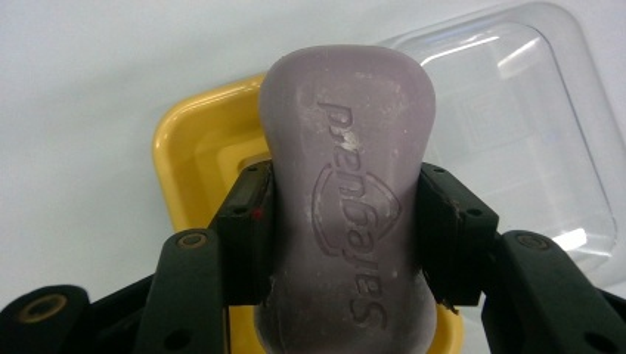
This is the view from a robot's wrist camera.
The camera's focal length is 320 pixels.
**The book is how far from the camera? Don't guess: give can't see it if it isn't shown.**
can't see it

**Find the purple soap bar and give the pixel. Don't guess: give can't see it if it isn't shown.**
x=347, y=207

**Locate the yellow soap dish and estimate the distance from the camera (metres). Don't guess: give can't see it if it isn't shown.**
x=192, y=157, 0.132 meters

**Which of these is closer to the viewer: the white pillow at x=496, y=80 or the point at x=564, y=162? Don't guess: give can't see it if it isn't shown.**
can't see it

**What depth does the camera see the point at x=391, y=276 at?**
The depth is 0.073 meters.

**Less than 0.05 meters between the lens and the point at x=160, y=168? Write 1 for yes and 0 for no.**
0

